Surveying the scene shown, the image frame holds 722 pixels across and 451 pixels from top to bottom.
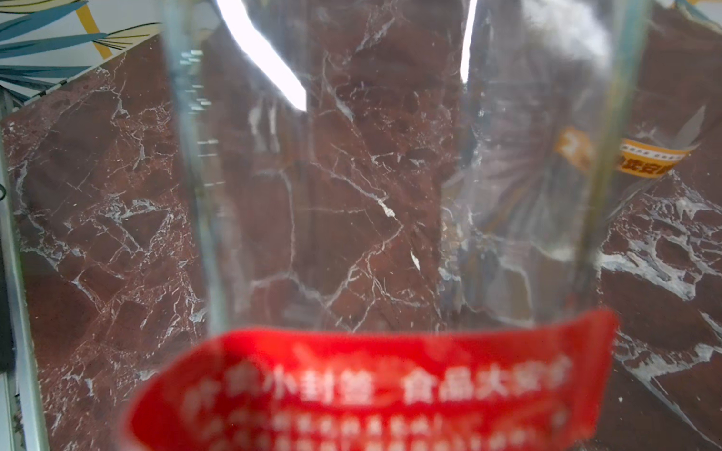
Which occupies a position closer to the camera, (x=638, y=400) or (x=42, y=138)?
(x=638, y=400)

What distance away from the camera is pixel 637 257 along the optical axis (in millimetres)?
237

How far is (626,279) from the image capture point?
23.3 cm

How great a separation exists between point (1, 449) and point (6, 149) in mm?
324

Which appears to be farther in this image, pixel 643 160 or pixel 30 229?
pixel 30 229

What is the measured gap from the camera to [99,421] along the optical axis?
265mm

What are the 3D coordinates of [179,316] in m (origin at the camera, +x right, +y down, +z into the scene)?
(-0.152, 0.071, 0.287)

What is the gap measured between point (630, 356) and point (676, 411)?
35 mm

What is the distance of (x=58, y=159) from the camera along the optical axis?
1.287 ft

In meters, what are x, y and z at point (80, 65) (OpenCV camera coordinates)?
(-0.433, -0.232, 0.519)

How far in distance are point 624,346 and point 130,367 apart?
37.5 centimetres

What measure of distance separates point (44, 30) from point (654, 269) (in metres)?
0.764

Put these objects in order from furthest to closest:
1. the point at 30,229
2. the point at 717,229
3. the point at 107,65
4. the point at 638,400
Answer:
the point at 107,65 → the point at 30,229 → the point at 717,229 → the point at 638,400

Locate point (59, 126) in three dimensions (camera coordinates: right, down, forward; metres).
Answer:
(-0.367, -0.114, 0.416)

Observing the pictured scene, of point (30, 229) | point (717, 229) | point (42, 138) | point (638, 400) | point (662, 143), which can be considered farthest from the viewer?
point (42, 138)

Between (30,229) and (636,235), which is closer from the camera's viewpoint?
(636,235)

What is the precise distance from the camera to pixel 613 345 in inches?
8.61

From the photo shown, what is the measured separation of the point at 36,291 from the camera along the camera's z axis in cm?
32.4

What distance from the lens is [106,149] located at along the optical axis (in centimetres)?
38.6

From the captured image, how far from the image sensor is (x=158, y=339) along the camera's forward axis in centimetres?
28.2

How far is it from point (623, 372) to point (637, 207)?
0.412 ft

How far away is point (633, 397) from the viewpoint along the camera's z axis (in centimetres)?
20.6

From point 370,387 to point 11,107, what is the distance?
2.105 ft
